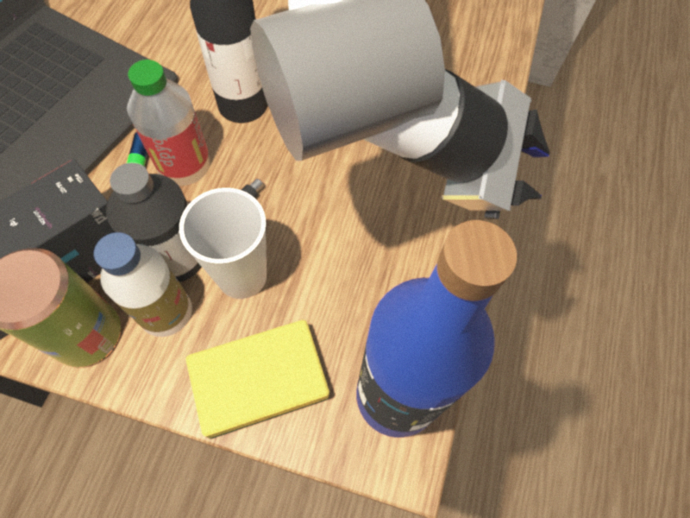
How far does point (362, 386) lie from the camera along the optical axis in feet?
1.349

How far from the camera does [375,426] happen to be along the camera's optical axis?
46.4 centimetres

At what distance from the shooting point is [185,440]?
1.223 metres

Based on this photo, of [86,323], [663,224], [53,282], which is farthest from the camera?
[663,224]

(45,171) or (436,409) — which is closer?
(436,409)

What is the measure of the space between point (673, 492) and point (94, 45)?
55.74 inches

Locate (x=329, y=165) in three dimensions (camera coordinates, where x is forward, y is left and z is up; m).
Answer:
(0.599, 0.017, 0.105)

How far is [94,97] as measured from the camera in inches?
24.24

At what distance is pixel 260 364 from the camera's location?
47.7cm

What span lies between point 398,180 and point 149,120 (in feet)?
0.862

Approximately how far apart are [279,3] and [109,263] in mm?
468

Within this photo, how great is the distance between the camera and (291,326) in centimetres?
49.2

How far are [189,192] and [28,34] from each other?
305 millimetres

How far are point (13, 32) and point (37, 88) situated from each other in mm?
102

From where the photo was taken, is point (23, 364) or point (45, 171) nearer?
point (23, 364)

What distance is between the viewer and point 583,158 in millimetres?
1588

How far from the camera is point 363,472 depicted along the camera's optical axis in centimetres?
46.4

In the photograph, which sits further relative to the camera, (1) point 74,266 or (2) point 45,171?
(2) point 45,171

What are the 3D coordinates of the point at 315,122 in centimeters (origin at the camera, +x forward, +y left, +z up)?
(28.8, 1.6, 7.4)

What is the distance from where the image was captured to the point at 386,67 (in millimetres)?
288

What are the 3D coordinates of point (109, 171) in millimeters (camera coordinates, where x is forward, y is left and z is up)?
(588, 258, 96)

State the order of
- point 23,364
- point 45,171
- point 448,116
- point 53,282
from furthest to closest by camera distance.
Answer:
point 45,171, point 23,364, point 53,282, point 448,116

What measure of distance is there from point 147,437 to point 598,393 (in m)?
1.068
